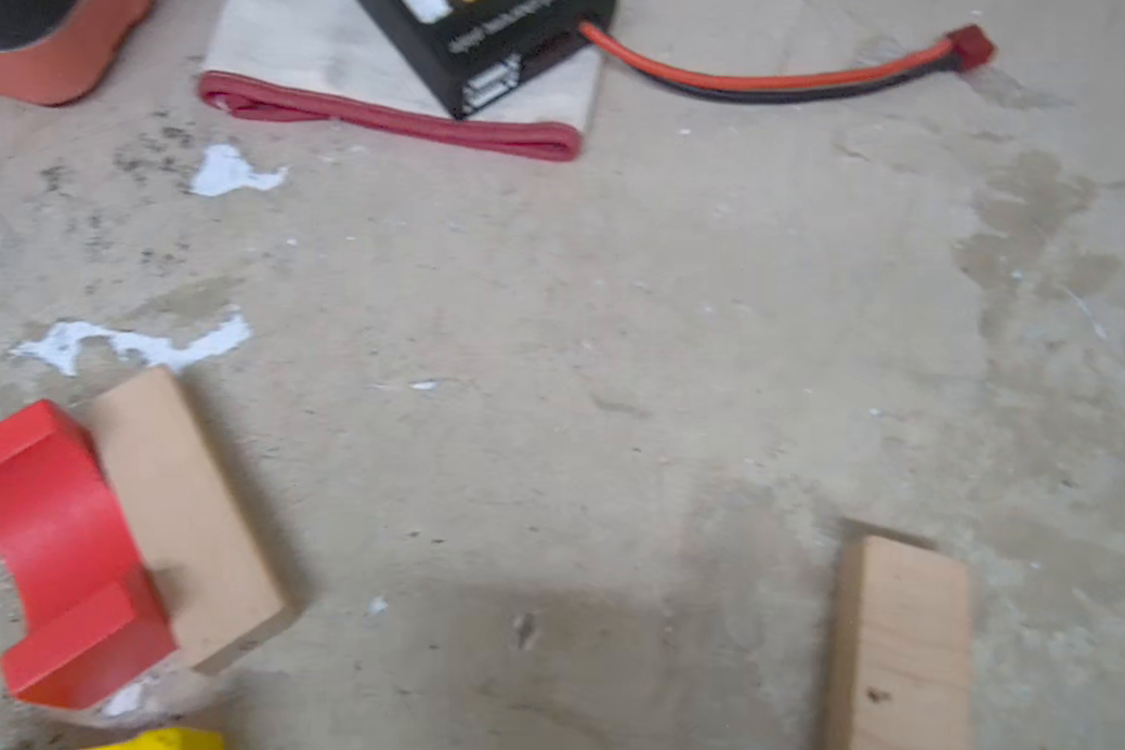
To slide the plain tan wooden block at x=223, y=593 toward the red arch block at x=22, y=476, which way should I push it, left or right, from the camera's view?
left
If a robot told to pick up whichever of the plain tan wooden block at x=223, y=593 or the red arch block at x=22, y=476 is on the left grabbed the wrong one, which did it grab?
the plain tan wooden block
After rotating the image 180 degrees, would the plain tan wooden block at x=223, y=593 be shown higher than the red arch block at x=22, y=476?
yes
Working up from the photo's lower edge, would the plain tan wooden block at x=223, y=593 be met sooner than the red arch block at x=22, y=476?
yes
